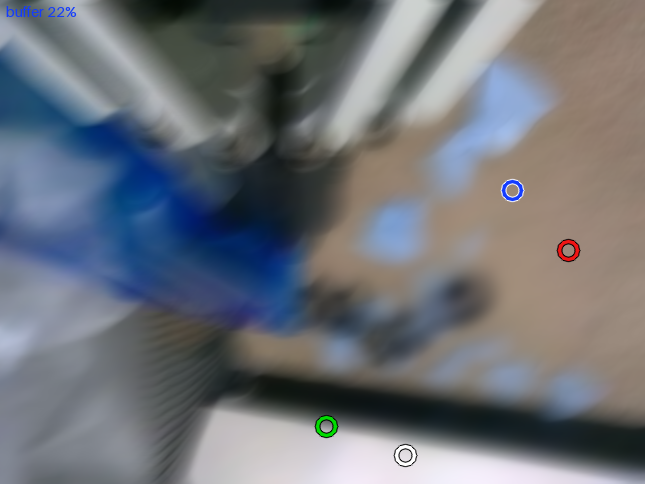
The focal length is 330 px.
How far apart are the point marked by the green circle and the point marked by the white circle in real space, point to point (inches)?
4.2
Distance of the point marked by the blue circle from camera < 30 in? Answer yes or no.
Yes
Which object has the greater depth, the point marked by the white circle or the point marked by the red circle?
point marked by the white circle
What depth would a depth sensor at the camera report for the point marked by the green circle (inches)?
17.7
